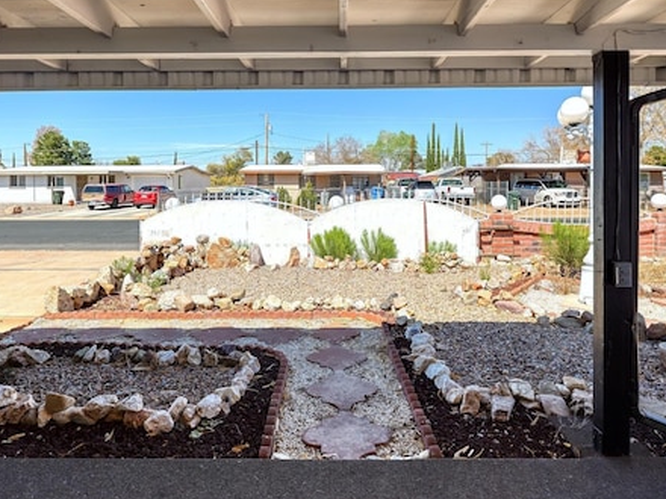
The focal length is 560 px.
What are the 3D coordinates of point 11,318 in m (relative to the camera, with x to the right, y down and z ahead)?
(-3.70, 0.79, 6.13)

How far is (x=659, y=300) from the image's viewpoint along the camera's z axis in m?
7.12

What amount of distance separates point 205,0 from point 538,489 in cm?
283

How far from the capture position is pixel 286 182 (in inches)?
1514

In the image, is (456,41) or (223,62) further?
(223,62)

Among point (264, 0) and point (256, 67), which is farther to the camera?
point (256, 67)

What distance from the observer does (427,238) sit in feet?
31.3

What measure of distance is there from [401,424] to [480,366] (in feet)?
4.45

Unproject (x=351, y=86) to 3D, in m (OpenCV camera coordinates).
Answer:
(0.14, -1.28, 4.38)

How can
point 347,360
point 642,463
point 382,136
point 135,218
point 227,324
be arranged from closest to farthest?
point 642,463
point 347,360
point 227,324
point 135,218
point 382,136

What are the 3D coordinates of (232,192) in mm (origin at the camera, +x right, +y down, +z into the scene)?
(-4154, -2336, 22580)

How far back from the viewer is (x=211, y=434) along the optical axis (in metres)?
3.23

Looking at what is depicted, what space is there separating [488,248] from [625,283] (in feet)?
22.2

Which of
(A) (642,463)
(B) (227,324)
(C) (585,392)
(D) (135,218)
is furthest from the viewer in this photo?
(D) (135,218)

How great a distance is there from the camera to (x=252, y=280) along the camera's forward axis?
26.5 ft

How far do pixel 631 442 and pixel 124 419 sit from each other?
9.40 feet

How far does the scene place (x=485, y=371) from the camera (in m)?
4.57

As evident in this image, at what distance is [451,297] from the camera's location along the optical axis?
719 centimetres

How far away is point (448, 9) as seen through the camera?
348cm

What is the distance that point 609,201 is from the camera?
9.92 feet

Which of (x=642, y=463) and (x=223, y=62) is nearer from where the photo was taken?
(x=642, y=463)

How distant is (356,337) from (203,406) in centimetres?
237

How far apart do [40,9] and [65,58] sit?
30 centimetres
